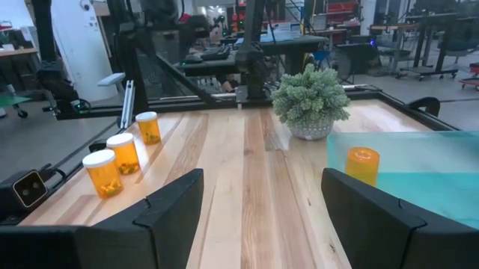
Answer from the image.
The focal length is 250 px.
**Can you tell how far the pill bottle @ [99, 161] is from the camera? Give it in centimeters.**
Roughly 35.4 centimeters from the viewpoint.

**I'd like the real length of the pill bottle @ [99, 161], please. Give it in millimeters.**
I'd guess 73 millimeters.

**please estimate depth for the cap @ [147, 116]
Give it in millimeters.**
Close to 553 millimeters.

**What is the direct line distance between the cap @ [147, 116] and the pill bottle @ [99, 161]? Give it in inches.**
Close to 8.4 inches.

